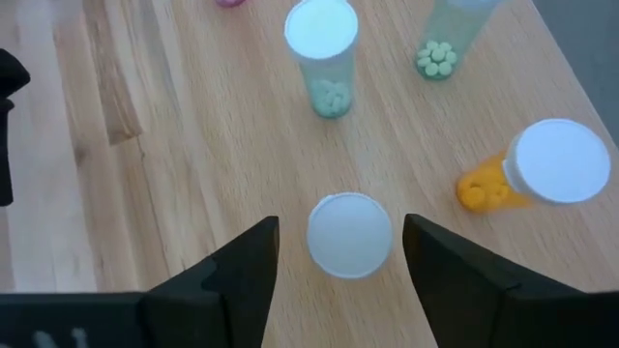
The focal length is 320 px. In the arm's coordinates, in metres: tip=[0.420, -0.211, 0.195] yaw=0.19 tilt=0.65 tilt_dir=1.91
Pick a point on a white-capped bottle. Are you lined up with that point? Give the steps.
White-capped bottle: pixel (349, 235)
Spot straight below the gripper: (344, 228)
Gap right in the picture ≈ 0.001 m
Gap up in the picture ≈ -0.004 m
Picture right, in the arm's axes = (cos(yaw), sin(yaw)) = (cos(0.19), sin(0.19)) = (0.982, 0.189)
Picture up, in the arm's axes = (-sin(yaw), cos(yaw)) = (-0.189, 0.982)
Move = gap right * picture right + gap up * picture up = 0.001 * (0.982, 0.189) + (-0.004) * (-0.189, 0.982) = (0.002, -0.004) m
Target = tip + move = (0.420, -0.211) + (0.002, -0.004) = (0.422, -0.215) m
Length of the move = sqrt(0.002^2 + (-0.004)^2) = 0.004 m
Lined up (within 0.02 m)? 0.004 < 0.02, so yes
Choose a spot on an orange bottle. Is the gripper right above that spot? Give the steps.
Orange bottle: pixel (542, 171)
Spot straight below the gripper: (344, 228)
Gap right in the picture ≈ 0.060 m
Gap up in the picture ≈ 0.015 m
Picture right, in the arm's axes = (cos(yaw), sin(yaw)) = (cos(0.19), sin(0.19)) = (0.982, 0.189)
Picture up, in the arm's axes = (-sin(yaw), cos(yaw)) = (-0.189, 0.982)
Move = gap right * picture right + gap up * picture up = 0.060 * (0.982, 0.189) + 0.015 * (-0.189, 0.982) = (0.056, 0.026) m
Target = tip + move = (0.420, -0.211) + (0.056, 0.026) = (0.476, -0.185) m
Length of the move = sqrt(0.056^2 + 0.026^2) = 0.062 m
Lined up (within 0.02 m)? 0.062 >= 0.02, so no
